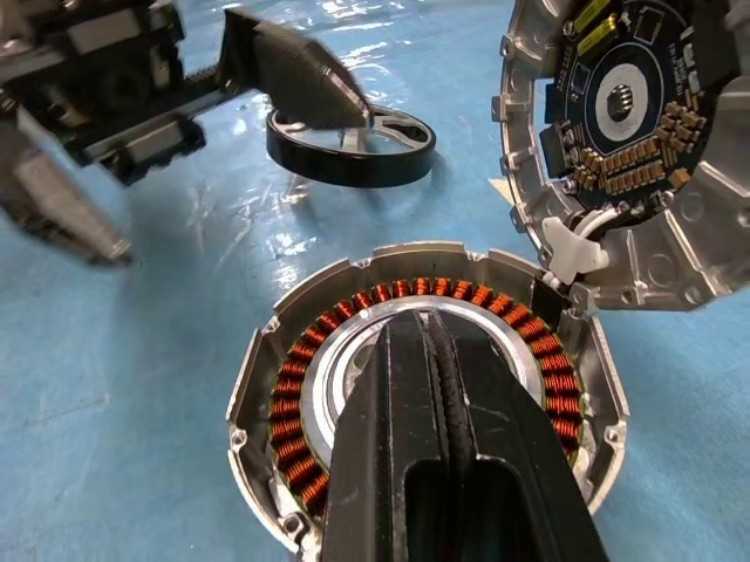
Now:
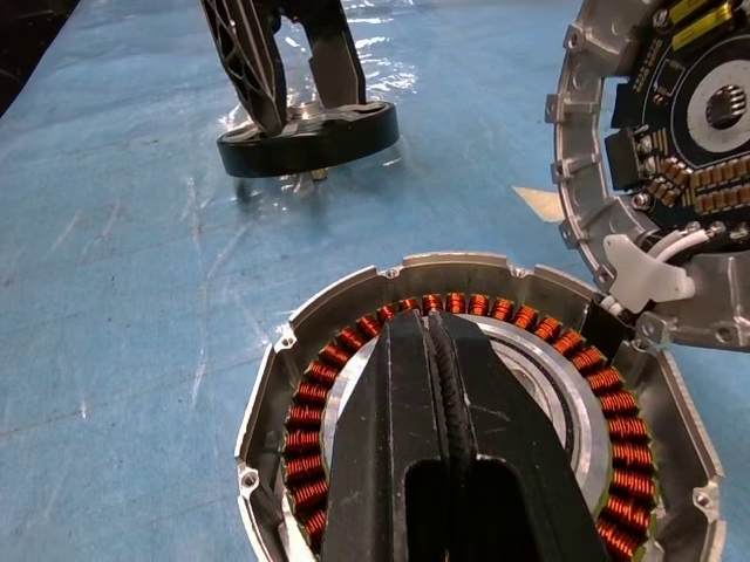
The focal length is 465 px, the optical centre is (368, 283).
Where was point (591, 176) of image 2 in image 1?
[531, 166]
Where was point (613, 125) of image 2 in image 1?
[546, 121]
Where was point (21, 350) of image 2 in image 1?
[52, 350]
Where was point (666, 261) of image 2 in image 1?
[586, 237]
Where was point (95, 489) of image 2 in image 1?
[118, 462]
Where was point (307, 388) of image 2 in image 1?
[289, 365]
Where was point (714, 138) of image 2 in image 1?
[614, 129]
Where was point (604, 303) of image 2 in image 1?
[545, 278]
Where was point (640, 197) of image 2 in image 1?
[568, 183]
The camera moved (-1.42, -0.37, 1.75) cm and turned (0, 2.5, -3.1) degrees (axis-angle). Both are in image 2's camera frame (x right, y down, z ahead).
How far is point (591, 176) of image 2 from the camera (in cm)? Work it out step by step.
In image 1: (531, 166)
Lens distortion: small
Without the rotation = (531, 166) rotated by (0, -2.5, 3.1) degrees = (515, 176)
Disparity in x = 515 − 591 = -76 px
Pixels from centre = 515 − 368 = 147 px
Depth = (focal length × move right − pixels from centre × move ahead) ÷ disparity = (465 × (-1.42) − 147 × 1.75) ÷ (-76) = (-660.3 − 257.25) ÷ (-76) = -917.55 ÷ (-76) = 12.1 cm
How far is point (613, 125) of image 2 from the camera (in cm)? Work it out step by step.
In image 1: (546, 121)
Lens distortion: small
Without the rotation = (546, 121) rotated by (0, -2.5, 3.1) degrees = (531, 133)
Disparity in x = 531 − 613 = -82 px
Pixels from centre = 531 − 368 = 163 px
Depth = (focal length × move right − pixels from centre × move ahead) ÷ disparity = (465 × (-1.42) − 163 × 1.75) ÷ (-82) = (-660.3 − 285.25) ÷ (-82) = -945.55 ÷ (-82) = 11.5 cm
